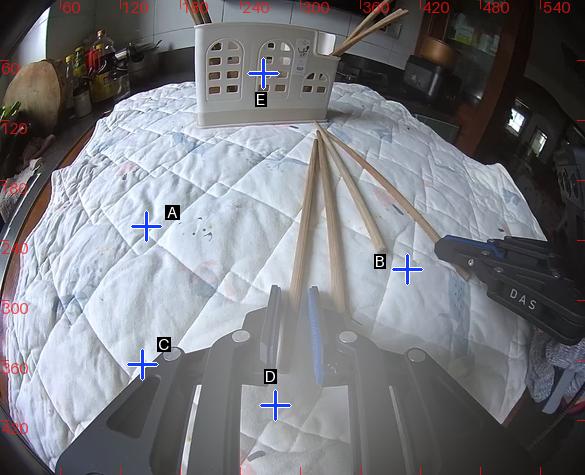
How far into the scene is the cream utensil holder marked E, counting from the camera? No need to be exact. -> about 0.22 m
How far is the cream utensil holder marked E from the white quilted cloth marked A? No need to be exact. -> about 0.22 m
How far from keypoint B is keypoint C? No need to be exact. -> about 0.18 m
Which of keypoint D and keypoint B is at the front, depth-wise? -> keypoint D
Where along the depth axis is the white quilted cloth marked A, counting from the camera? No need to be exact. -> about 0.14 m
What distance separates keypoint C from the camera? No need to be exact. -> about 0.09 m
